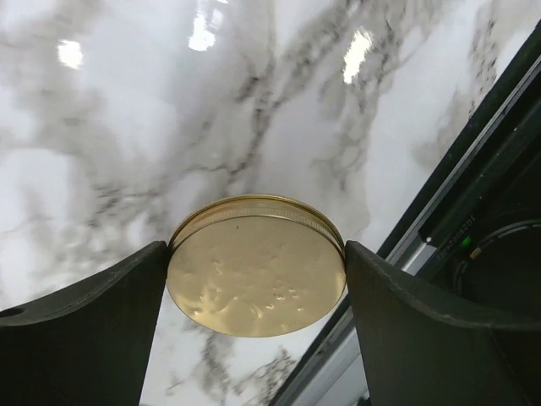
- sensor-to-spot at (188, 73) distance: 5.7 inches
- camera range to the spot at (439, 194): 7.1 inches
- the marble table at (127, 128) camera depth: 6.2 inches
